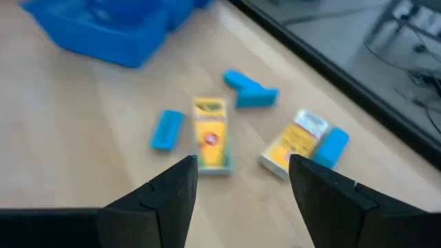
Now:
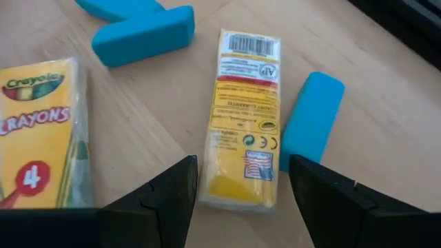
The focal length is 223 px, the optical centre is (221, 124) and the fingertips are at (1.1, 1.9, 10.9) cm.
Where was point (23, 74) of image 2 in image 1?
[204, 101]
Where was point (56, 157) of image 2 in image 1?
[220, 134]
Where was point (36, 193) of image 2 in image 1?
[214, 145]
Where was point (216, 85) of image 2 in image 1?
[287, 122]
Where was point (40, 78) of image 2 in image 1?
[212, 104]
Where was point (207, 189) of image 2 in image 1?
[267, 154]
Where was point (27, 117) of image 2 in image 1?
[207, 117]
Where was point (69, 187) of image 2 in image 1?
[226, 146]
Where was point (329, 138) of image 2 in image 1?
[339, 159]
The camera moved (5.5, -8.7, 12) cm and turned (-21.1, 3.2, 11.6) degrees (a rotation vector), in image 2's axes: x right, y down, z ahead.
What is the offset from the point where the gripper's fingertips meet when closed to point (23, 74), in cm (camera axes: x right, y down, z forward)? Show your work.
In image 1: (204, 101)
Lens distortion: small
With the camera's turn undone = (204, 101) rotated by (21.1, -3.2, -11.6) degrees = (175, 17)
Disparity in x = 175 − 23 = 152 px
Pixels from centre = 175 − 221 = -46 px
Depth = (focal length × move right − pixels from centre × move ahead) ÷ disparity = (223 × 5.5 − (-46) × 12) ÷ 152 = (1226.5 − (-552)) ÷ 152 = 1778.5 ÷ 152 = 11.7 cm
Right of the camera ≈ -10.6 cm
Down from the camera ≈ -2.7 cm
Offset = (right, down, depth) − fingertips = (-10.6, -2.7, 11.7) − (1.1, 1.9, 10.9) = (-11.7, -4.6, 0.8) cm
Would closing now pinch that exact spot? no
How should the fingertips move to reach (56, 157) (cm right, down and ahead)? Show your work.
In image 1: (220, 134)
Lens distortion: small
With the camera's turn undone = (220, 134) rotated by (21.1, -3.2, -11.6) degrees = (201, 51)
Disparity in x = 201 − 56 = 145 px
Pixels from centre = 201 − 221 = -20 px
Depth = (focal length × move right − pixels from centre × move ahead) ÷ disparity = (223 × 5.5 − (-20) × 12) ÷ 145 = (1226.5 − (-240)) ÷ 145 = 1466.5 ÷ 145 = 10.1 cm
Right of the camera = (x − centre x) × depth ÷ focal length = (56 − 221) × 10.1 ÷ 223 = -7.5 cm
Down from the camera = (y − centre y) × depth ÷ focal length = (157 − 124) × 10.1 ÷ 223 = 1.5 cm
Offset = (right, down, depth) − fingertips = (-7.5, 1.5, 10.1) − (1.1, 1.9, 10.9) = (-8.6, -0.4, -0.8) cm
Would closing now pinch that exact spot? no
